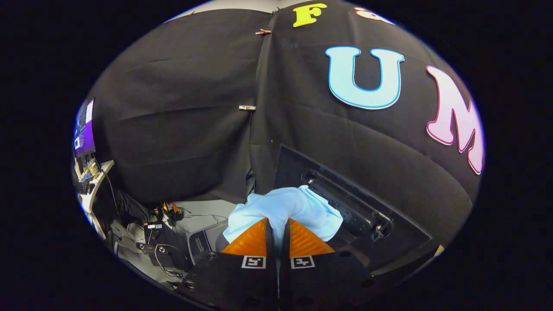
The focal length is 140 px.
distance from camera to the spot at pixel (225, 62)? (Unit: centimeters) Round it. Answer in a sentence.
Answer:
Seen from the camera, the spot at pixel (225, 62) lies at a depth of 57cm.
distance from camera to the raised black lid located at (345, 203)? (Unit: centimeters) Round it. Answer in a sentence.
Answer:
Seen from the camera, the raised black lid located at (345, 203) lies at a depth of 22cm.
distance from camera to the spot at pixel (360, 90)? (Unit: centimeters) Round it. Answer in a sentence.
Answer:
Seen from the camera, the spot at pixel (360, 90) lies at a depth of 38cm.
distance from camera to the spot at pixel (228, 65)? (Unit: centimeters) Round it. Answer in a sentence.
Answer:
Seen from the camera, the spot at pixel (228, 65) lies at a depth of 59cm.
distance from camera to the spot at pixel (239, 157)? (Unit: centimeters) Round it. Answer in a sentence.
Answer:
Seen from the camera, the spot at pixel (239, 157) lies at a depth of 93cm.
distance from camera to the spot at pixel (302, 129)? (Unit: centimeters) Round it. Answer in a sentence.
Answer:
Seen from the camera, the spot at pixel (302, 129) lies at a depth of 65cm.
